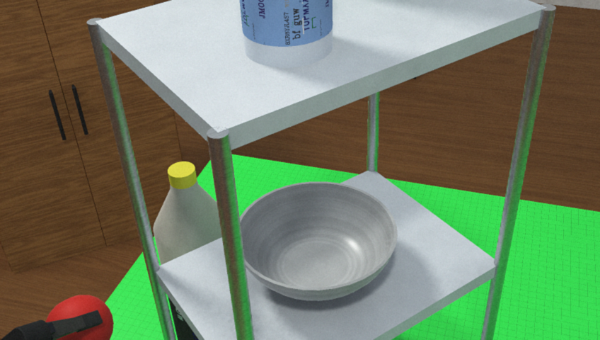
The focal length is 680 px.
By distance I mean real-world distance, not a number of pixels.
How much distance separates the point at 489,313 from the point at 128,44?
1.462 feet

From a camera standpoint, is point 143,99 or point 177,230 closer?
point 177,230

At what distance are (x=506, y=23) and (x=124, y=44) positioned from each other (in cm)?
27.3

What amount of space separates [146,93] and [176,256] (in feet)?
4.043

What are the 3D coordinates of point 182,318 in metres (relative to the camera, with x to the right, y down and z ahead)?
(-0.145, 0.183, 0.832)

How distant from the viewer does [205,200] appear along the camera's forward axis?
0.763 metres

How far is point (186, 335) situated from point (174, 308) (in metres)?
0.043

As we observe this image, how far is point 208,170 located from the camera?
1.275 m

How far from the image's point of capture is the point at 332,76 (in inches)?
16.90

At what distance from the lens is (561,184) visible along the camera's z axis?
230.7 centimetres

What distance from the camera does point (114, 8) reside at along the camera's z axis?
5.752ft

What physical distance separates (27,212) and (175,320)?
129.0 cm

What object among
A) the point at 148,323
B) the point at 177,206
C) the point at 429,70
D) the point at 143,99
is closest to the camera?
the point at 429,70

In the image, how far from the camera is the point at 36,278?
2048 millimetres

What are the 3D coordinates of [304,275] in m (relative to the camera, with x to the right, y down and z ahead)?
(0.004, 0.101, 0.647)

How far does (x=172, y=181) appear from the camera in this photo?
0.740 m

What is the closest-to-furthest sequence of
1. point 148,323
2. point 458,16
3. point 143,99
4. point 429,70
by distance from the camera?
point 429,70
point 458,16
point 148,323
point 143,99

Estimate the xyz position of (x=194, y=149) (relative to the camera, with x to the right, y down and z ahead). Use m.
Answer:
(-0.403, -0.077, 2.574)

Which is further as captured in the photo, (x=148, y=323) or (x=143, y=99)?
(x=143, y=99)

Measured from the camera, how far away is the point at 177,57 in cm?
46.0

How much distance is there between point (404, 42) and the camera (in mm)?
463

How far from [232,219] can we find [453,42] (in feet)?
0.636

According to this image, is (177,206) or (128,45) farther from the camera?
(177,206)
